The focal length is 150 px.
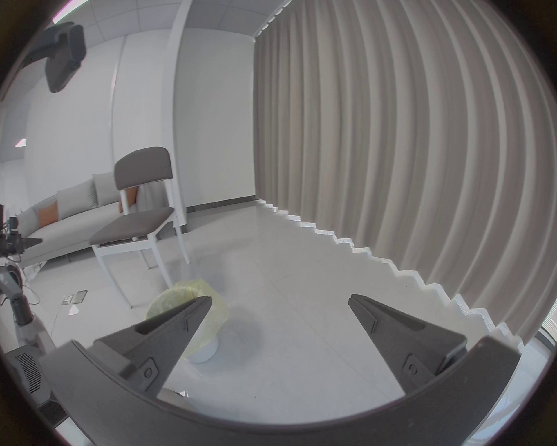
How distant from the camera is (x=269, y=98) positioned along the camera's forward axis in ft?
5.296

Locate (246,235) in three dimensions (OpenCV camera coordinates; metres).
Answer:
(-0.303, 0.107, 1.419)

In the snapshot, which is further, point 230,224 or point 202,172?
point 202,172

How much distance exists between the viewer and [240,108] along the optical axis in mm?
1918

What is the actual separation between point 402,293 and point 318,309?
1.769 ft

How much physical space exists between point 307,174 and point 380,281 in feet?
3.613

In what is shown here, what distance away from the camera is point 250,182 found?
243.5 centimetres

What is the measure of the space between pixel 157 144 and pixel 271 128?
132.8 centimetres

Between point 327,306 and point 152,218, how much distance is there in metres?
0.974

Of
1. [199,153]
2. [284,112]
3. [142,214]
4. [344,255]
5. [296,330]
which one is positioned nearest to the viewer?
[296,330]

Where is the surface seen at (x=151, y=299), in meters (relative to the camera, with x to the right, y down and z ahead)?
(-0.732, 0.438, 0.646)

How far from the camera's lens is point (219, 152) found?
6.613 ft

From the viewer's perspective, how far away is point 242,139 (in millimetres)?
2129

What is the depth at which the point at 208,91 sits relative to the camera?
158.7cm

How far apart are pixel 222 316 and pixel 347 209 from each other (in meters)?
1.117

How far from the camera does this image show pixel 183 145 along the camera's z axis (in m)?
1.714

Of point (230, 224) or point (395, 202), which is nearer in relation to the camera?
point (395, 202)

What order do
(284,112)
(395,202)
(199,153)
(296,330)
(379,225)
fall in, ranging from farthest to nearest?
(199,153), (284,112), (379,225), (395,202), (296,330)

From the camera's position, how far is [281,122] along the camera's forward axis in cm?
152.1

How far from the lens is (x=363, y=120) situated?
839mm

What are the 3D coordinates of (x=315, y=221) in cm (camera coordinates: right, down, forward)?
(39.8, -2.5, 155.9)

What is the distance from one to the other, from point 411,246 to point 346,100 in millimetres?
1097

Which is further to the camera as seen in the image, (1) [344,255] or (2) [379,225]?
(1) [344,255]
